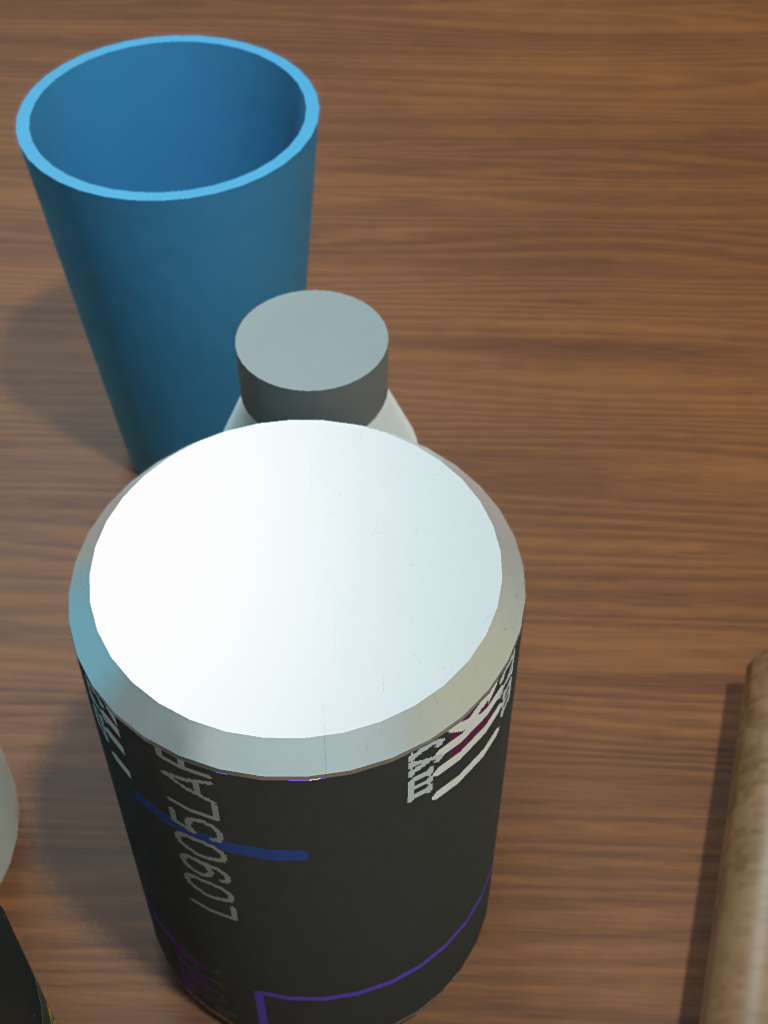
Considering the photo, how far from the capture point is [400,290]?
1.440 feet

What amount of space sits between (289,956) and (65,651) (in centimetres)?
12.7

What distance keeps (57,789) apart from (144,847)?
84 mm

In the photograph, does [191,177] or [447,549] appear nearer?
[447,549]

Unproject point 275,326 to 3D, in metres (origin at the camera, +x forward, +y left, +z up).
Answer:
(0.270, 0.021, 0.037)

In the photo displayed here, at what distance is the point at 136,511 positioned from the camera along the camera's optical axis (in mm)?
227

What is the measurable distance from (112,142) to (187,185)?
24mm

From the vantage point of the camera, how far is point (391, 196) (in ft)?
1.552

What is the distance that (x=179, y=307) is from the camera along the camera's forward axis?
0.319 meters

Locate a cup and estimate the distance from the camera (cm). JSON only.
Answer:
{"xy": [175, 247], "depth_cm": 30.4}

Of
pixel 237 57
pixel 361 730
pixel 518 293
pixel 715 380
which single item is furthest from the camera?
pixel 518 293

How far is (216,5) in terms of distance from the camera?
0.563 m

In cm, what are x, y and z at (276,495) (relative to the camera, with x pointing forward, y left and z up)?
(22.9, 1.8, 0.3)

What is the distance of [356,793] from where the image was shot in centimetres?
20.3

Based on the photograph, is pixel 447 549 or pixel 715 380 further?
pixel 715 380

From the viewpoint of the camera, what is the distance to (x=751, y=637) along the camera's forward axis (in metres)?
0.346

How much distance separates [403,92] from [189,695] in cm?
36.9

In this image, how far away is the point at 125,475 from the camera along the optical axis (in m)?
0.384
